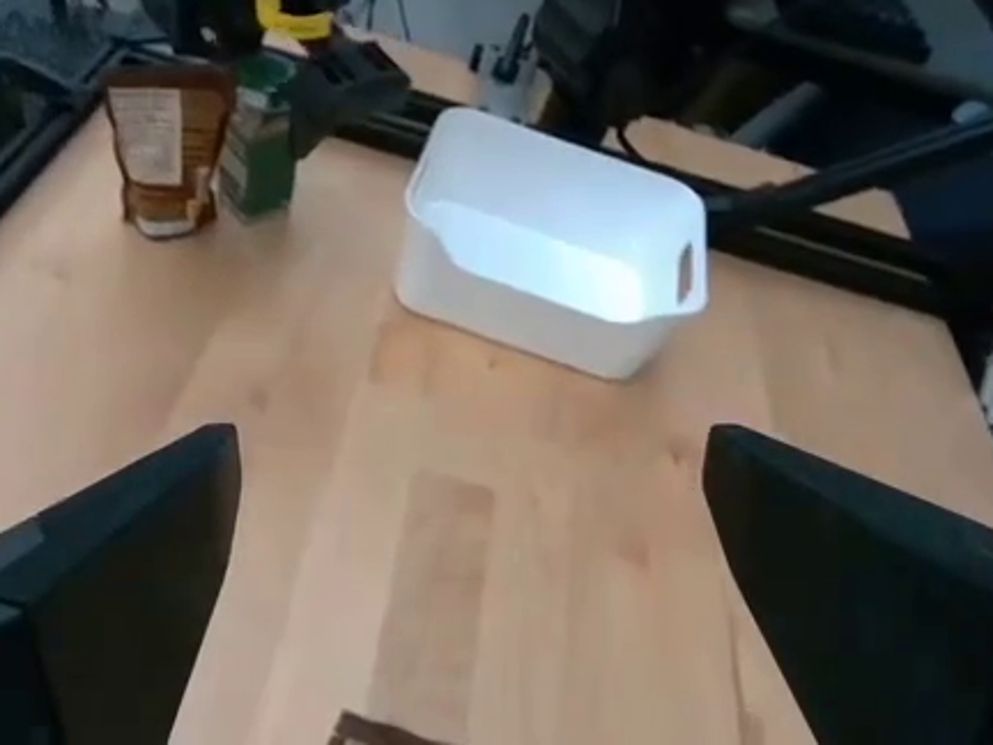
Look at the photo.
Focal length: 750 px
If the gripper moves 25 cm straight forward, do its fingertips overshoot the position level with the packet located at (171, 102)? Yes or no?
no
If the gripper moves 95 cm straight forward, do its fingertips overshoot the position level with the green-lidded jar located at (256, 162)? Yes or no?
yes
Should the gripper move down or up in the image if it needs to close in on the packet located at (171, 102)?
up
